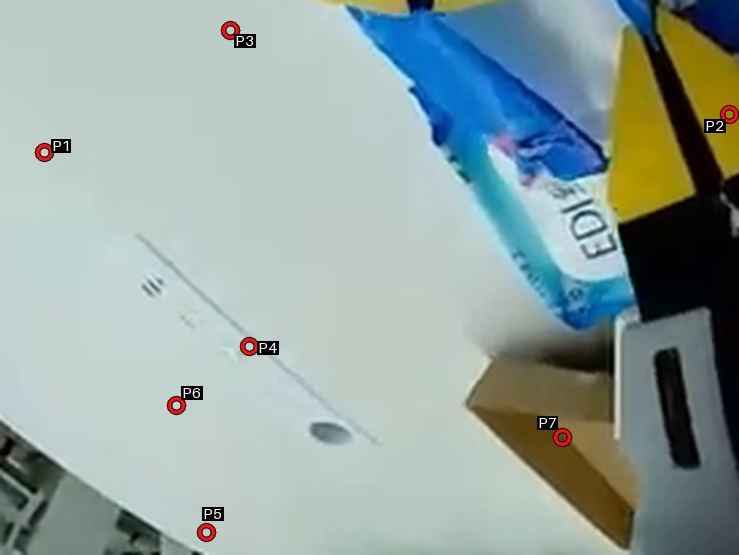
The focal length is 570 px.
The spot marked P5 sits 33.2 in from the camera.
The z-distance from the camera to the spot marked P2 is 3.6 in.
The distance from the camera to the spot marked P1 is 13.9 in.
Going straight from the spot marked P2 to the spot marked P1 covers 16.0 in.
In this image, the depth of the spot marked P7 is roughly 16.8 in.
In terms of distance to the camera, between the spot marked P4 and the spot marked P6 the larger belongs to the spot marked P6.
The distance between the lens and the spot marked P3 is 10.6 in.
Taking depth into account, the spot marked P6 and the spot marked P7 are 14.7 in apart.
